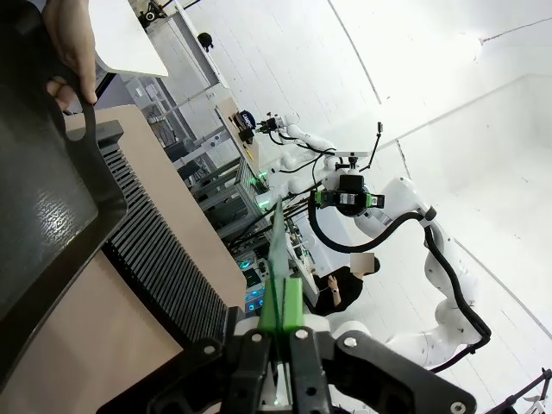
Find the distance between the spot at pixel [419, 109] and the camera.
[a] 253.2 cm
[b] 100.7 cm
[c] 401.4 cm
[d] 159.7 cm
[c]
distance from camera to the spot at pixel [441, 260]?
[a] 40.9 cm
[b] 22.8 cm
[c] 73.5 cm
[c]
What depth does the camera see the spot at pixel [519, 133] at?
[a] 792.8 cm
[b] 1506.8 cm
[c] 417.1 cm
[c]
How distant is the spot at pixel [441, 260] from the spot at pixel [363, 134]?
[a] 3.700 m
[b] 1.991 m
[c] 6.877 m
[a]
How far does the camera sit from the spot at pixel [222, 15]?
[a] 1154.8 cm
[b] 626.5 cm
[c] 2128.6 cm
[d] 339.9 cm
[d]
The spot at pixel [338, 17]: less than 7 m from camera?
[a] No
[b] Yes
[b]
